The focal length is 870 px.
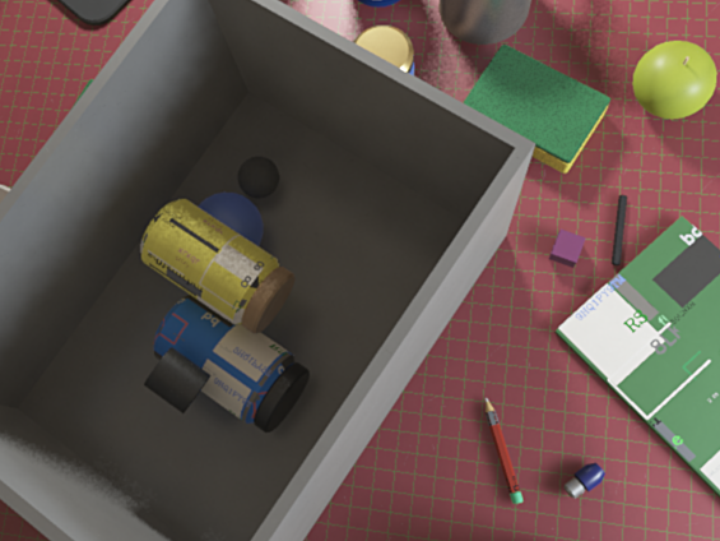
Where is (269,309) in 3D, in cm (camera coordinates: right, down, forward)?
(-7.5, 3.2, 71.0)

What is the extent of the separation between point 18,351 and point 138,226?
6.30 inches

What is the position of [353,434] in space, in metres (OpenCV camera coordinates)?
(-0.005, 0.118, 0.629)

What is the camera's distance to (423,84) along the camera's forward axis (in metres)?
0.614

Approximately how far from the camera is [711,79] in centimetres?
77.7

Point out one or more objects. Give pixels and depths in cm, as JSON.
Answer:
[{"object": "jar", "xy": [235, 363], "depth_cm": 72.3}, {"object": "book", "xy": [714, 371], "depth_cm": 75.9}, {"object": "cylinder", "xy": [177, 379], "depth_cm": 69.5}]

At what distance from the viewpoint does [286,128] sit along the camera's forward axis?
2.787 ft

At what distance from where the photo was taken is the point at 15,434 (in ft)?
2.315

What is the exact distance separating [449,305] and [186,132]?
29.2 cm

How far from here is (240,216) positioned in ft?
2.512

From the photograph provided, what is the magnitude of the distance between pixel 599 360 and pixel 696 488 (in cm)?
12.8

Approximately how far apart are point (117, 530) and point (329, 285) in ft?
0.949

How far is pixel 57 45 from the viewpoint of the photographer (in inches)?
35.25

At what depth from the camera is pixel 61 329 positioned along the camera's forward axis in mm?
790

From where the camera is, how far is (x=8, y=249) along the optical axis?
25.23 inches
